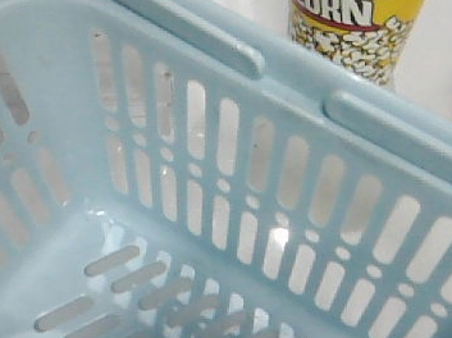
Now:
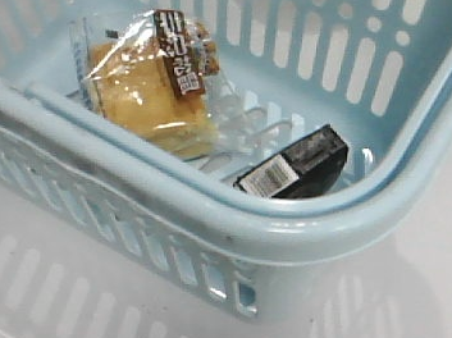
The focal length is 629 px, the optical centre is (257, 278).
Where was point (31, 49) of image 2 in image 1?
[16, 259]
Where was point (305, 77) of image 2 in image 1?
[322, 307]
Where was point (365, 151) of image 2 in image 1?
out of view
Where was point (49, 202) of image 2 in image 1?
out of view
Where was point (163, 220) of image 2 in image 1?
out of view
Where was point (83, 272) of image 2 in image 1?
out of view
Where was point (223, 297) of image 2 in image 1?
out of view
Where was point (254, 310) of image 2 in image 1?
out of view
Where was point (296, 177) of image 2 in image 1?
out of view
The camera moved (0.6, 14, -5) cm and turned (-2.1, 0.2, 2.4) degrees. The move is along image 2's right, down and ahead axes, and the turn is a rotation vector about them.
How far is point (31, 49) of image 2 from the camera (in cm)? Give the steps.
In image 1: (16, 259)
Lens distortion: small
Corrected for the turn = (16, 259) rotated by (2.1, -0.2, -2.4) degrees = (12, 246)
Parallax in y = 246 - 49 = 197 px
Pixels from centre = 246 - 278 = -32 px
Depth = (focal length × move down - pixels from centre × move ahead) / parallax = (629 × 14 - (-32) × (-5)) / 197 = (8806 - 160) / 197 = 8646 / 197 = 43.9 cm
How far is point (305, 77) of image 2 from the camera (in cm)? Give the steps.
In image 1: (322, 307)
Lens distortion: small
Corrected for the turn = (322, 307) rotated by (2.1, -0.2, -2.4) degrees = (320, 281)
Parallax in y = 281 - 77 = 204 px
Pixels from centre = 281 - 278 = 3 px
Depth = (focal length × move down - pixels from centre × move ahead) / parallax = (629 × 14 - 3 × (-5)) / 204 = (8806 - (-15)) / 204 = 8821 / 204 = 43.2 cm
